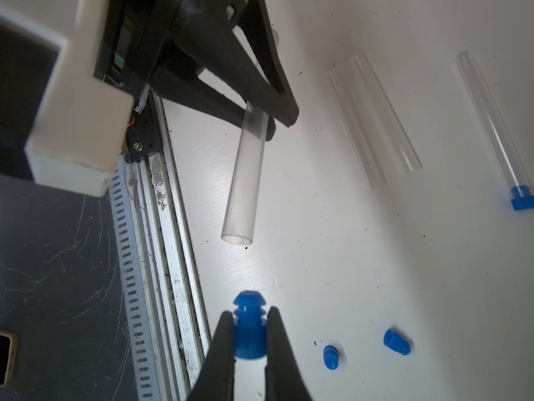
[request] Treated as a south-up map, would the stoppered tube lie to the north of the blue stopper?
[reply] no
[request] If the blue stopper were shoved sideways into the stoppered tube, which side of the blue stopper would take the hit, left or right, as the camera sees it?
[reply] right
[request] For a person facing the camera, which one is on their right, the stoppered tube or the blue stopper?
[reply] the blue stopper
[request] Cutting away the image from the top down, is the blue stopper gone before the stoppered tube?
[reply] no
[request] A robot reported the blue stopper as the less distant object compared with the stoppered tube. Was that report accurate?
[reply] yes
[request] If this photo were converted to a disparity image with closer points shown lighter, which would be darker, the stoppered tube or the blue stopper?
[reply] the stoppered tube
